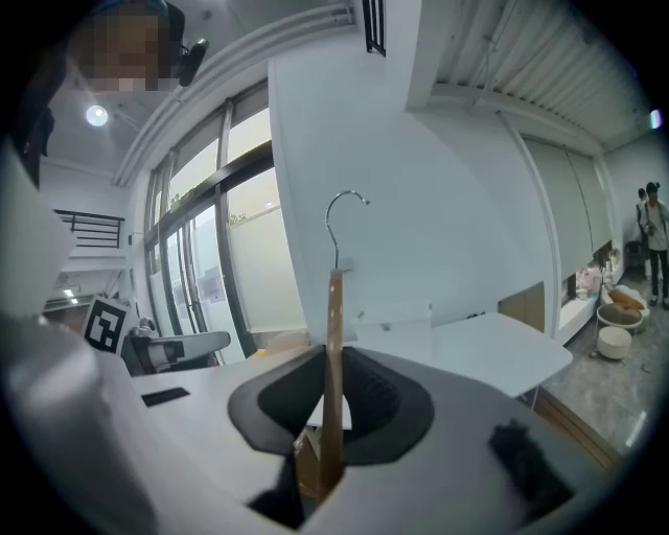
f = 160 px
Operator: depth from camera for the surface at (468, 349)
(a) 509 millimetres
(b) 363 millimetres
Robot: a
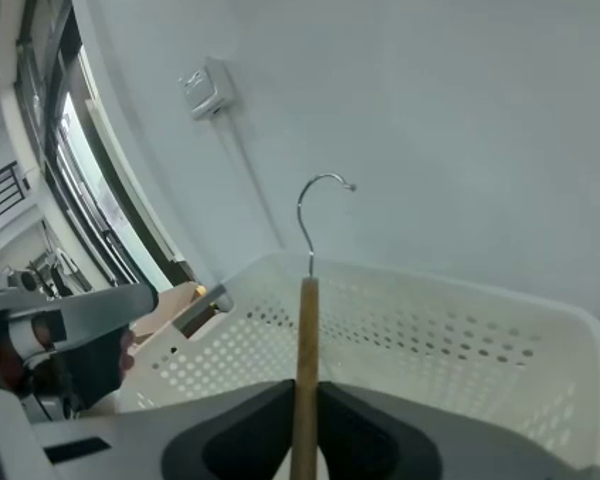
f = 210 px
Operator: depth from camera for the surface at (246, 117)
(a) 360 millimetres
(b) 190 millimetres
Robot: a
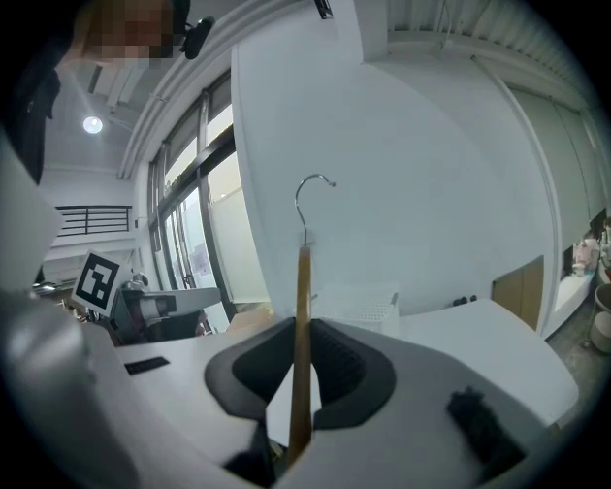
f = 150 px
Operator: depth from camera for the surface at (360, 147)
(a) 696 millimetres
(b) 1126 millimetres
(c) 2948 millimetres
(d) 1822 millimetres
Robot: a
